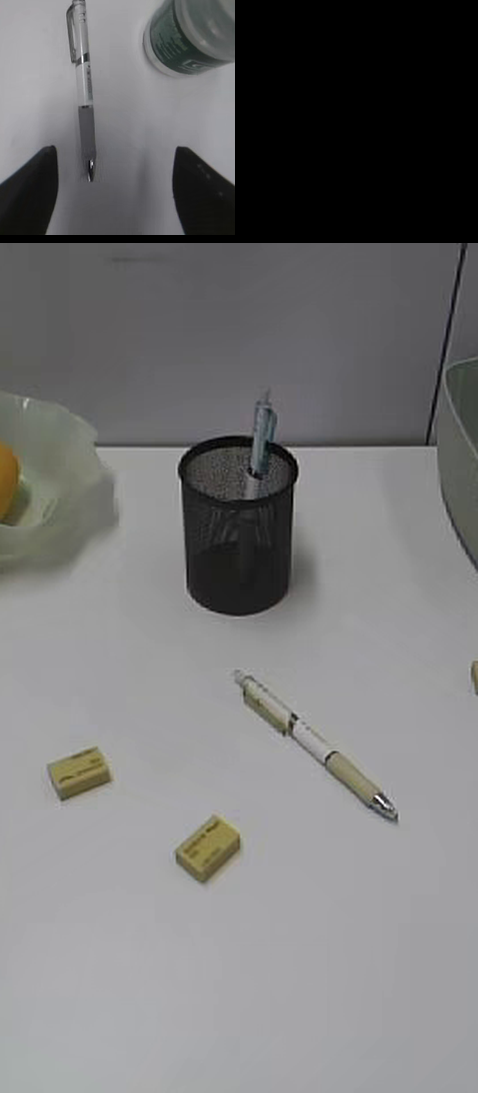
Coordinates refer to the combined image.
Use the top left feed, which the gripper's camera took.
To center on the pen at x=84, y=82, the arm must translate left.
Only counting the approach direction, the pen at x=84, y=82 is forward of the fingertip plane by 0.092 m.
